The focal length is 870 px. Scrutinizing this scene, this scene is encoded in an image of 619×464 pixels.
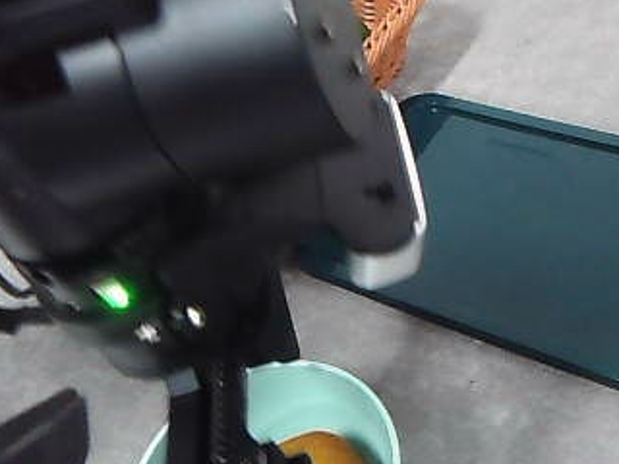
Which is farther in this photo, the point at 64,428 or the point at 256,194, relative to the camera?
the point at 256,194

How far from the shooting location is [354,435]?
1.335ft

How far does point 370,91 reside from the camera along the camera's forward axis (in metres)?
0.259

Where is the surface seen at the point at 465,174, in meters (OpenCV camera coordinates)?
(0.096, -0.035, 0.532)

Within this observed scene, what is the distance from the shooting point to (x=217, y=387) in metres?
0.307

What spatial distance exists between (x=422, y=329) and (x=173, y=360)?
0.205 meters

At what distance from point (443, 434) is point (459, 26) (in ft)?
1.098

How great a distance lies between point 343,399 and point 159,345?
14.1 cm

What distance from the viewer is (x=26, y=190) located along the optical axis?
232mm

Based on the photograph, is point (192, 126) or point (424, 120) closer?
point (192, 126)

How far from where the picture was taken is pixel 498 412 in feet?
1.396

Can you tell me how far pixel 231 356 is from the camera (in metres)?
0.306

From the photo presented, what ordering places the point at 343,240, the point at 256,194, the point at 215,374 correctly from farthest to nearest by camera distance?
the point at 215,374, the point at 343,240, the point at 256,194

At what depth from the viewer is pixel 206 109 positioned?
21.7 centimetres

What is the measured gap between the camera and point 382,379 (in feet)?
1.500

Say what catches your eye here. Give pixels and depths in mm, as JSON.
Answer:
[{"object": "tray", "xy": [587, 238], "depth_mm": 473}]

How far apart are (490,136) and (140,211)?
1.135 feet

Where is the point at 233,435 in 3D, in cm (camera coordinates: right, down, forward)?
(-2.5, 6.9, 30.1)
